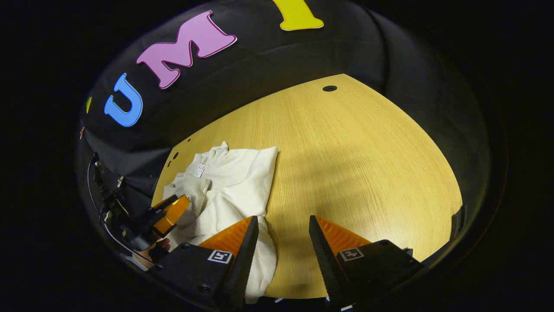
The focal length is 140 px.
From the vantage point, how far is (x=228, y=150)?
0.455 metres

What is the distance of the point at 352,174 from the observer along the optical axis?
23.5cm

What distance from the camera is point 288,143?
0.352 meters

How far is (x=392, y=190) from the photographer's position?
18.1cm

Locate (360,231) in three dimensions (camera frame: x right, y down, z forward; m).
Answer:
(0.136, 0.135, 0.169)

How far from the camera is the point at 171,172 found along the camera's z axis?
580 millimetres

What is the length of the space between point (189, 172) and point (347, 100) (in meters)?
0.633

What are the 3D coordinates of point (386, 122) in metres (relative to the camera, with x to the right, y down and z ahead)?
(0.277, -0.108, 0.261)

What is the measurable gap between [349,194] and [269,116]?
38.8 centimetres

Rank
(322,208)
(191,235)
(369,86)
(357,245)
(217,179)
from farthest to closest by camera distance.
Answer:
(369,86) → (217,179) → (191,235) → (322,208) → (357,245)

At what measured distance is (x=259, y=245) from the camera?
0.201 meters

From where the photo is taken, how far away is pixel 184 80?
1.198ft

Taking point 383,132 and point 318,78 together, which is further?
point 318,78

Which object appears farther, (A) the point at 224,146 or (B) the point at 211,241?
(A) the point at 224,146

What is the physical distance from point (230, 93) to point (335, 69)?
485 millimetres

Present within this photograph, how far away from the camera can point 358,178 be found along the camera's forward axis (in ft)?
0.742

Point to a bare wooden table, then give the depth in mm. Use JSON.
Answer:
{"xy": [355, 164], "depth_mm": 245}

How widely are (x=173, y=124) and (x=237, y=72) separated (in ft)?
1.506
